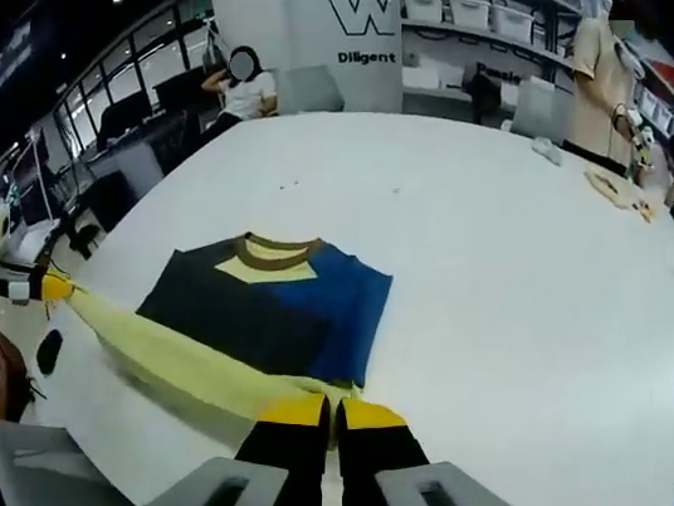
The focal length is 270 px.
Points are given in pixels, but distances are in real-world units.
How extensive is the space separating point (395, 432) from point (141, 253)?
555mm

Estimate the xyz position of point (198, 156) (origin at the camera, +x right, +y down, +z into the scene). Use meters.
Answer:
(-0.470, -0.341, 0.778)

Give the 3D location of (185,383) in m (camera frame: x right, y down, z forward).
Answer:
(-0.103, 0.087, 0.142)

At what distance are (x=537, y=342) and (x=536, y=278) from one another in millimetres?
111

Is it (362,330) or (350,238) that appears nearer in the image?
(362,330)

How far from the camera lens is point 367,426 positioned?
0.08 metres

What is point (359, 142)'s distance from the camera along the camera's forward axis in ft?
2.22

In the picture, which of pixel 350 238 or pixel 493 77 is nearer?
pixel 350 238

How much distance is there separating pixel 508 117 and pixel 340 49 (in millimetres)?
1589

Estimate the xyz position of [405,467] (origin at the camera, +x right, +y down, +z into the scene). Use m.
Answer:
(0.019, 0.055, 0.051)

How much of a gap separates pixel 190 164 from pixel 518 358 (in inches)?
37.14

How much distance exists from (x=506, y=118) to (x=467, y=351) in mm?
2009

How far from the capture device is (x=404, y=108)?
1777 mm

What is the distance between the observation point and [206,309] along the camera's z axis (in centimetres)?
31.3

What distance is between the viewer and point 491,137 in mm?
723

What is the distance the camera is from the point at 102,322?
0.593 ft

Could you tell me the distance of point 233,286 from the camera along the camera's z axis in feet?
1.11

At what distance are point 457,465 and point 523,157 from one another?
0.81 meters

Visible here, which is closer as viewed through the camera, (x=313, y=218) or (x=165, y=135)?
(x=313, y=218)

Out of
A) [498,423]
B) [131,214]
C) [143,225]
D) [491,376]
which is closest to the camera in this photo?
[498,423]

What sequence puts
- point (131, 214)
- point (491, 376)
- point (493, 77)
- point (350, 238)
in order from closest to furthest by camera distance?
point (491, 376) → point (350, 238) → point (131, 214) → point (493, 77)

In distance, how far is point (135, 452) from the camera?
0.17m

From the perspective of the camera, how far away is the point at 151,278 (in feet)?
1.24
